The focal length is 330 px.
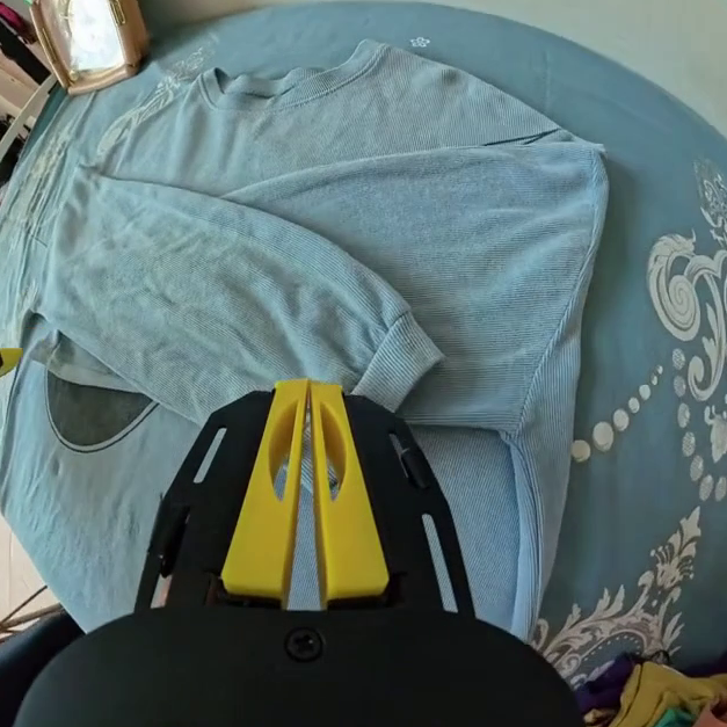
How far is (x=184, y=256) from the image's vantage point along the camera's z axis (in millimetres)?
291

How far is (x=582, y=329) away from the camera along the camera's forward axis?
0.241 metres

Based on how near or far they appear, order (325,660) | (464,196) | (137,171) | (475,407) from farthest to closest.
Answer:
(137,171), (464,196), (475,407), (325,660)

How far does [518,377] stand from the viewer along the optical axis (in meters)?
0.240

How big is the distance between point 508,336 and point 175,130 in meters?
0.516

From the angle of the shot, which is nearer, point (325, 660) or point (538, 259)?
point (325, 660)

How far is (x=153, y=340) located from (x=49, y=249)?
40.0 cm

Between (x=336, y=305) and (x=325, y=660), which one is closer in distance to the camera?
(x=325, y=660)

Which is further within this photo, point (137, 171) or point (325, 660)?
point (137, 171)

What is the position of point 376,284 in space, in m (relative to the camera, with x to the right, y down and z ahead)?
(0.010, -0.059, 0.243)

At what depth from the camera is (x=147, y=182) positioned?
357 mm

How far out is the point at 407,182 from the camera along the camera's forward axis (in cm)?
28.5

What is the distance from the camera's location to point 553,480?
0.683 ft

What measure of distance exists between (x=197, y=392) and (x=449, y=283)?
0.771 feet

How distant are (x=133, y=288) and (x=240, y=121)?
10.03 inches

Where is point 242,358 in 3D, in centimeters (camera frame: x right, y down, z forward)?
(-10.4, -0.5, 26.9)

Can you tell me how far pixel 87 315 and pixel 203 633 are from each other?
428 millimetres

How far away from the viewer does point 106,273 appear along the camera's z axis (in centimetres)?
30.4

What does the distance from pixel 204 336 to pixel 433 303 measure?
0.205 m

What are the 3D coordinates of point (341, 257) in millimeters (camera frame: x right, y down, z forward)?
(-16, -84, 253)

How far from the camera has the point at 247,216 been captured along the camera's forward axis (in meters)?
0.285

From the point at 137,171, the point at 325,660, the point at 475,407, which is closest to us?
the point at 325,660

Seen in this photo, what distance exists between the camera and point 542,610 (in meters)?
0.203
